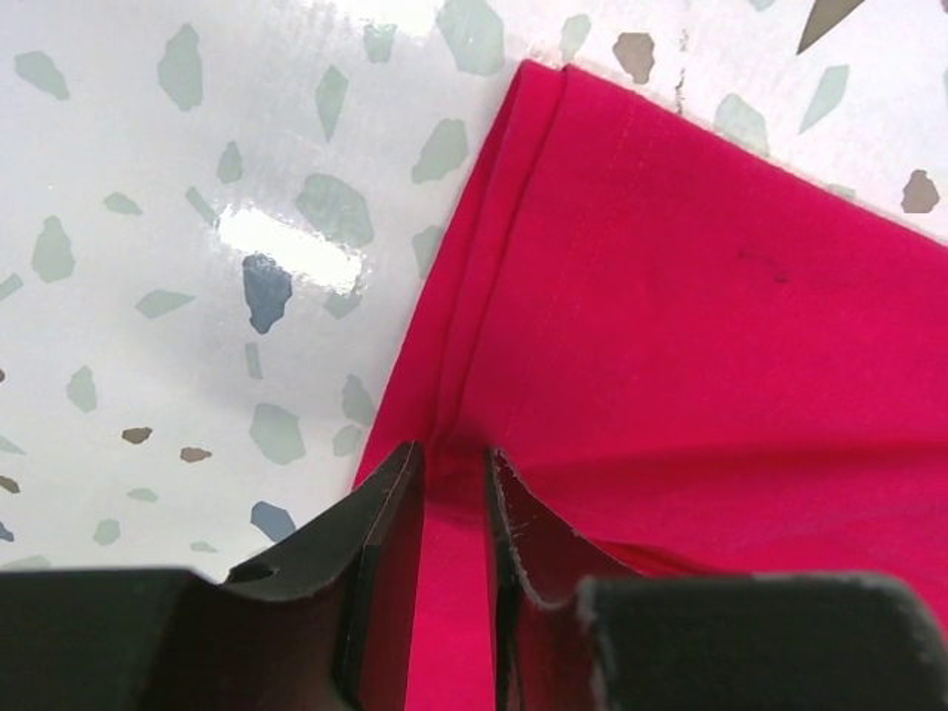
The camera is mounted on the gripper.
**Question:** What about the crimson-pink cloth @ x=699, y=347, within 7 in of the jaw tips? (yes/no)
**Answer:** Yes

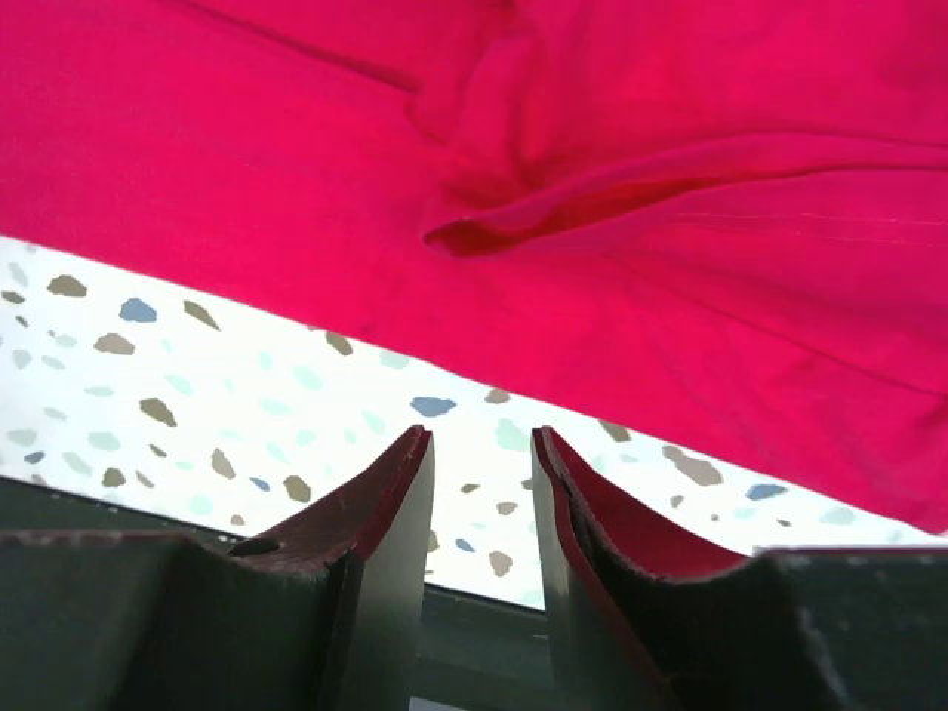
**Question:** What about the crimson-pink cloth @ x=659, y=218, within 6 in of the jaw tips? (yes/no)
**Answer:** Yes

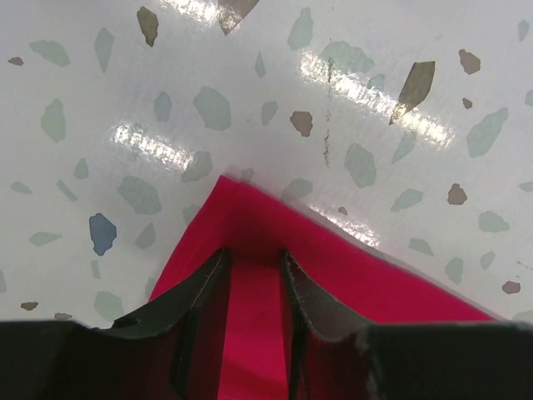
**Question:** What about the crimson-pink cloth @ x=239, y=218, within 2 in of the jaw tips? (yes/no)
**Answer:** Yes

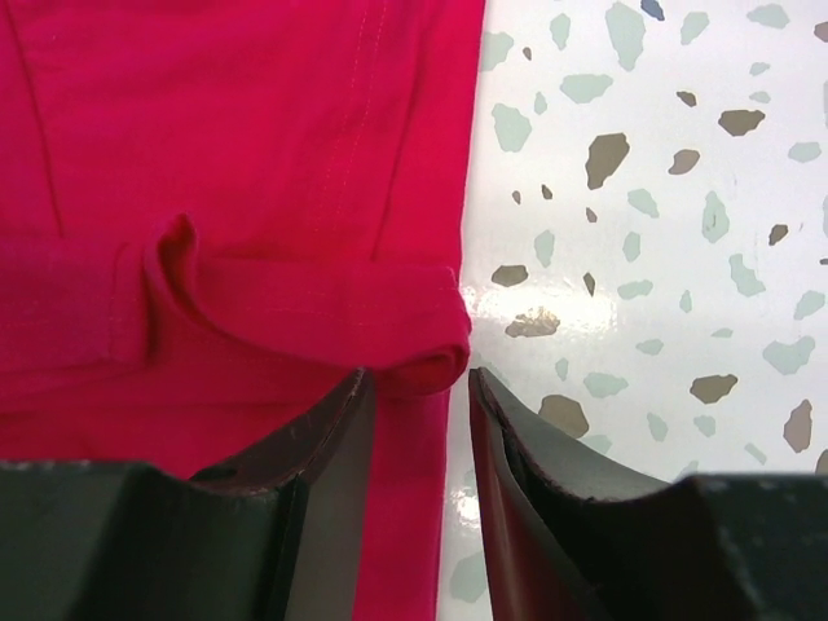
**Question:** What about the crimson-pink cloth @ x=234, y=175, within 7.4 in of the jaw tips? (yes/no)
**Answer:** Yes

